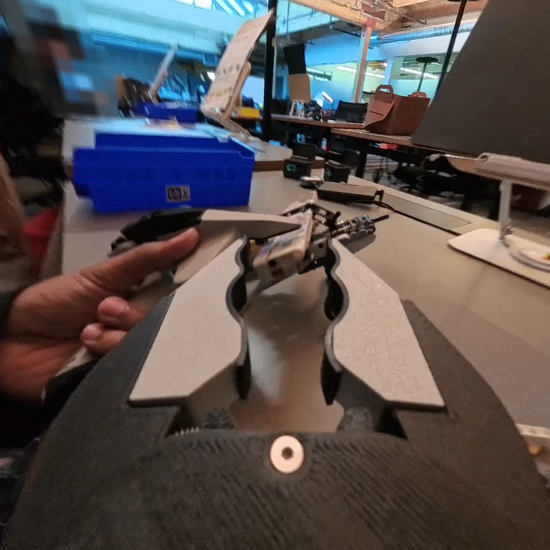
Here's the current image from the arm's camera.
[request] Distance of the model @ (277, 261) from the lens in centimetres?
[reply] 15.5 cm from the camera.
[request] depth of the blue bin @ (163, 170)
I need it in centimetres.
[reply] About 46.7 cm from the camera.
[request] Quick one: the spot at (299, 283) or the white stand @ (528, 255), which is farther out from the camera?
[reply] It's the white stand @ (528, 255).
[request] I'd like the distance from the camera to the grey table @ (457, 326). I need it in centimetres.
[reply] Its depth is about 27.4 cm.
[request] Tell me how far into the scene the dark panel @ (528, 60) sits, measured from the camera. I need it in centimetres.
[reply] 34.2 cm from the camera.
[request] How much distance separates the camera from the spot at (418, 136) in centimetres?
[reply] Estimated at 44.9 cm.
